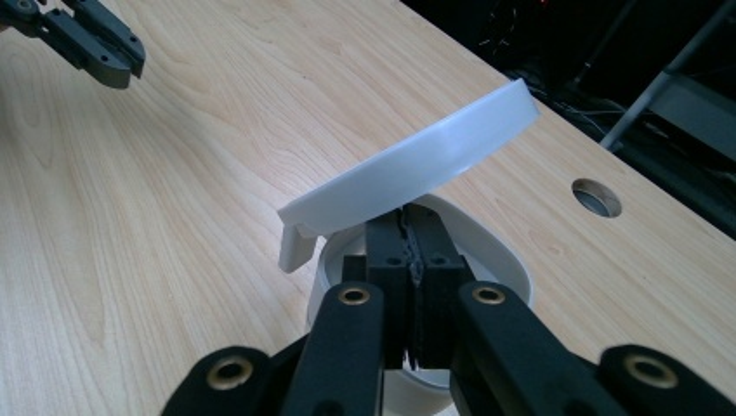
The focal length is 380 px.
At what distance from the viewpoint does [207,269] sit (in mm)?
237

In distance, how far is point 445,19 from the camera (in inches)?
64.68

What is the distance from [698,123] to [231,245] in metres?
1.733

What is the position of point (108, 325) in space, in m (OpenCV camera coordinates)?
(-0.142, 0.065, 0.205)

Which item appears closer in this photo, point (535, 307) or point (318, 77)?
point (535, 307)

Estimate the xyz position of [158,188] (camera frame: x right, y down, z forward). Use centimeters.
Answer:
(-14.9, -1.4, 26.9)

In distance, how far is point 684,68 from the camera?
1.329 metres

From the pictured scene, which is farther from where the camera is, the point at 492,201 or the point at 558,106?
the point at 558,106

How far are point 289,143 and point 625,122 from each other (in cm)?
159.3

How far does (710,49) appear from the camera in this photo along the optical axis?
1265 mm

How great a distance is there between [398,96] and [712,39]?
1467 mm

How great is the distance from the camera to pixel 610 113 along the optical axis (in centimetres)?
173.5

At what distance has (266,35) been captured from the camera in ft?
1.423

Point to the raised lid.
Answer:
[408, 163]

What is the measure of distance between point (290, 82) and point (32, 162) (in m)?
0.220

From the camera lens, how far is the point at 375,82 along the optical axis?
1.361 feet

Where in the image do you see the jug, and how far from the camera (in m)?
[486,250], 0.171 m

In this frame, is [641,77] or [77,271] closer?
[77,271]

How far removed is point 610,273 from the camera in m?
0.302
